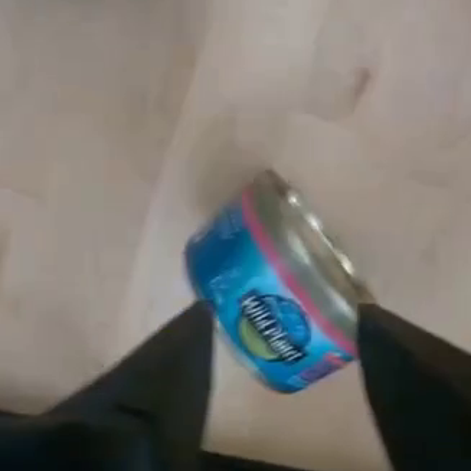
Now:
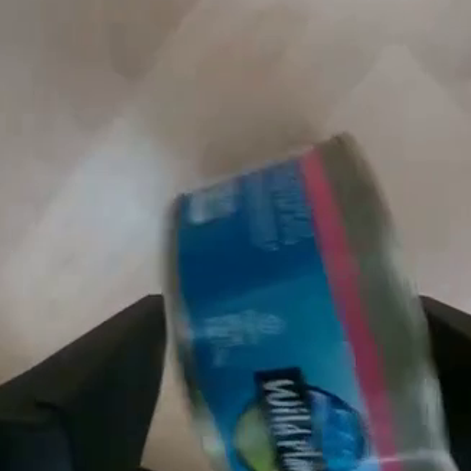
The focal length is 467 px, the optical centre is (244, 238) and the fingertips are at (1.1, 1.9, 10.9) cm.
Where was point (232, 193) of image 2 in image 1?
[212, 220]
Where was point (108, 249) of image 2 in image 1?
[167, 288]
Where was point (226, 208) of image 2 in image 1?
[209, 227]
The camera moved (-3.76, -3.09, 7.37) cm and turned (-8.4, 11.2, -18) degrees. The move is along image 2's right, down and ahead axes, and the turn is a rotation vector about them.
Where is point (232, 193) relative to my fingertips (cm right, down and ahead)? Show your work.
Same point in image 1: (212, 220)
Lens distortion: small
Corrected for the turn = (212, 220) rotated by (8.4, -11.2, 18) degrees = (136, 125)
Parallax in x = 136 - 232 = -96 px
Pixels from centre = 136 - 244 = -108 px
Depth = (focal length · move right - pixels from centre · move ahead) / parallax = (467 · (-3.76) - (-108) · 7.37) / (-96) = (-1755.92 - (-795.96)) / (-96) = -959.96 / (-96) = 10.0 cm
Right of the camera = (x - centre x) · depth / focal length = (232 - 244) · 10.0 / 467 = -0.3 cm
Down from the camera = (y - centre y) · depth / focal length = (193 - 238) · 10.0 / 467 = -1.0 cm
Offset = (right, down, depth) - fingertips = (-0.3, -1.0, 10.0) - (1.1, 1.9, 10.9) = (-1.4, -2.9, -0.9) cm
Between the fingers? no
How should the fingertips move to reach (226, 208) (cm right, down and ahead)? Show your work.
Same point in image 1: (209, 227)
Lens distortion: small
Corrected for the turn = (209, 227) rotated by (8.4, -11.2, 18) degrees = (131, 131)
Parallax in x = 131 - 226 = -95 px
Pixels from centre = 131 - 244 = -113 px
Depth = (focal length · move right - pixels from centre · move ahead) / parallax = (467 · (-3.76) - (-113) · 7.37) / (-95) = (-1755.92 - (-832.81)) / (-95) = -923.11 / (-95) = 9.7 cm
Right of the camera = (x - centre x) · depth / focal length = (226 - 244) · 9.7 / 467 = -0.4 cm
Down from the camera = (y - centre y) · depth / focal length = (208 - 238) · 9.7 / 467 = -0.6 cm
Offset = (right, down, depth) - fingertips = (-0.4, -0.6, 9.7) - (1.1, 1.9, 10.9) = (-1.5, -2.5, -1.2) cm
Between the fingers? no
